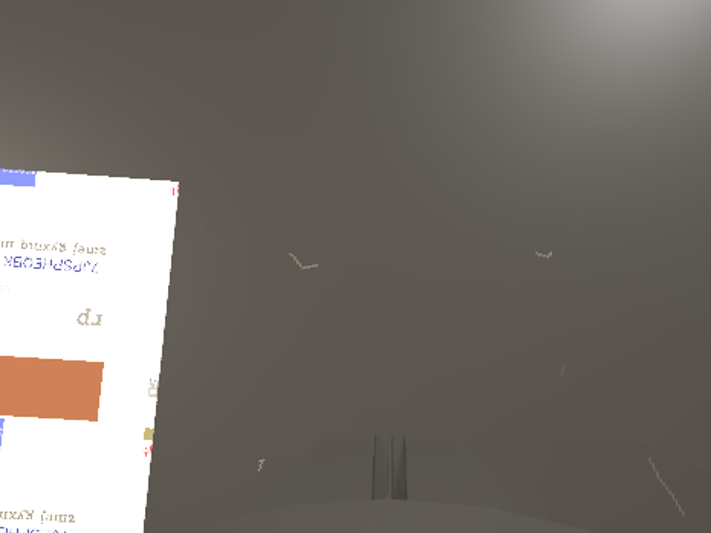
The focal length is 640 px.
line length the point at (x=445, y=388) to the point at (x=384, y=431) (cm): 2.0
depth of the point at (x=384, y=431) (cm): 17.4
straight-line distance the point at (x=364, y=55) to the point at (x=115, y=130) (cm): 7.4
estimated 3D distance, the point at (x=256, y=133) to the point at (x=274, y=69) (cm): 2.0
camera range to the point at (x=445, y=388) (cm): 17.5
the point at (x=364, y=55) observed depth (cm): 18.6
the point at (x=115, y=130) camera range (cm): 18.3
